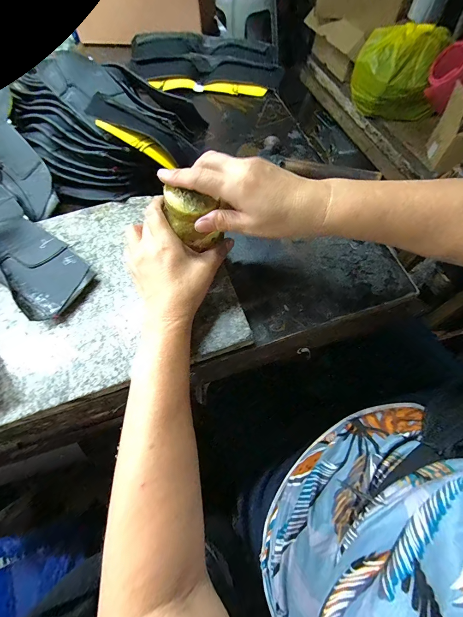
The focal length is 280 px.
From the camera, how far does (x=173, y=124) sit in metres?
0.443

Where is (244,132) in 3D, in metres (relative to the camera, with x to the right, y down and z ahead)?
(0.024, -0.315, 0.501)

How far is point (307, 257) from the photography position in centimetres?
36.5

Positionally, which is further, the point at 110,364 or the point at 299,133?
the point at 299,133

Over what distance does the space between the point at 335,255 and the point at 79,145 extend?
40.3 centimetres

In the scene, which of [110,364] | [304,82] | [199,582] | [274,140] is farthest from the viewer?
[304,82]

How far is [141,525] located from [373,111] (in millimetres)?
1183

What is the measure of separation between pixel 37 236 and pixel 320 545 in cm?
48.6

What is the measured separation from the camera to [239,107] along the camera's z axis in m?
0.537

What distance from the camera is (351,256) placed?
1.191ft

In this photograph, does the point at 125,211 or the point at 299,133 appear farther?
the point at 299,133

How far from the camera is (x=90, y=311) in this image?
328 mm

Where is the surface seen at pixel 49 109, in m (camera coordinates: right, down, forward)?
(-0.278, -0.303, 0.428)

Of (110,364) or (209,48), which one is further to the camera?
(209,48)

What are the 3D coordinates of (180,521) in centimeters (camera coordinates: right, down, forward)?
(-3.8, 15.9, 20.9)

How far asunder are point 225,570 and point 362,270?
0.407 metres

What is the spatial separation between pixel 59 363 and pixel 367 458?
0.344 metres

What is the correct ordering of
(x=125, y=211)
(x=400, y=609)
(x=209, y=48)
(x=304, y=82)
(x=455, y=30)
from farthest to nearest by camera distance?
(x=455, y=30), (x=304, y=82), (x=209, y=48), (x=125, y=211), (x=400, y=609)

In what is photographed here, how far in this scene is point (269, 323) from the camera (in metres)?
0.330

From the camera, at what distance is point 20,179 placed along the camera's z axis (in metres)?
0.434

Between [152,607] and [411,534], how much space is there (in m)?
0.180

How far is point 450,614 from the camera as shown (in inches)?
6.55

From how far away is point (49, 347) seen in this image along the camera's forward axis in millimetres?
310
